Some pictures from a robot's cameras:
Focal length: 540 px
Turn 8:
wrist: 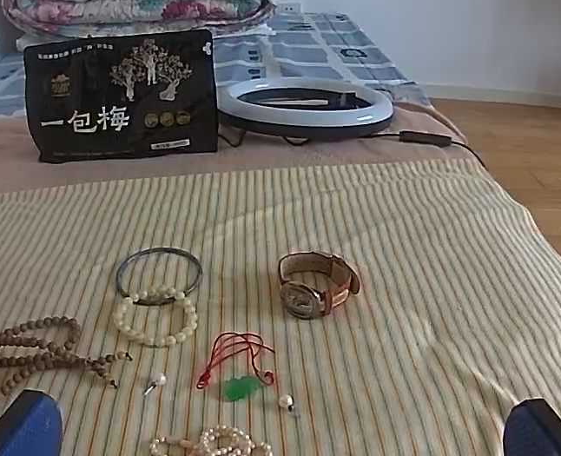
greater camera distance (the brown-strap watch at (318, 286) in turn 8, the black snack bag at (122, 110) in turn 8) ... the black snack bag
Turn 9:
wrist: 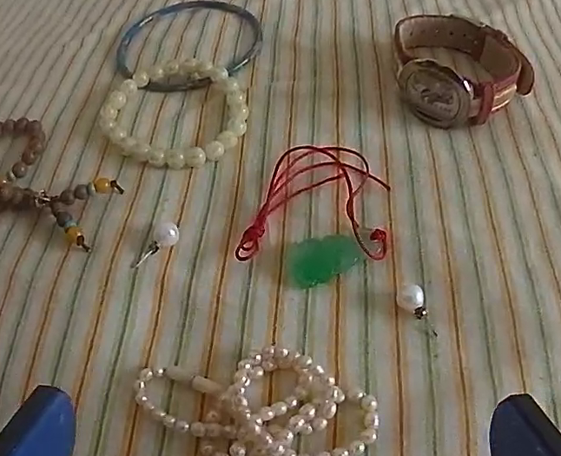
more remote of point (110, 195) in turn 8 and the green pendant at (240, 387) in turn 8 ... point (110, 195) in turn 8
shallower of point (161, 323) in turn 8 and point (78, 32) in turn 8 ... point (161, 323) in turn 8
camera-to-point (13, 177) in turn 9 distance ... 20 cm
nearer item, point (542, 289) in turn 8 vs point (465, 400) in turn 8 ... point (465, 400) in turn 8
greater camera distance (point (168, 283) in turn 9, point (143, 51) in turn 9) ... point (143, 51) in turn 9
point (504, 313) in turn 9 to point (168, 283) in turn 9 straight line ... 11 cm
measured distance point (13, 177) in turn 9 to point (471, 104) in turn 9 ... 19 cm
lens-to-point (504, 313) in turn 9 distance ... 16 cm
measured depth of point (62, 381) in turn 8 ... 32 cm
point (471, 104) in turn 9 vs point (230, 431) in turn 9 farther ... point (471, 104) in turn 9
